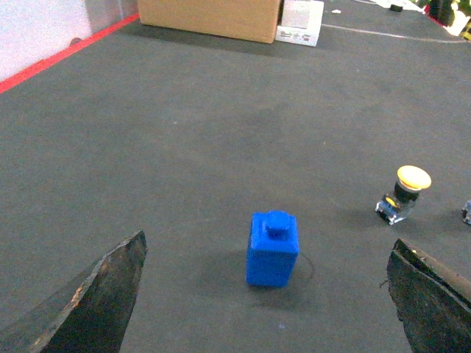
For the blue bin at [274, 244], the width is 4.9 cm.
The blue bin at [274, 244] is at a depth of 28.6 cm.
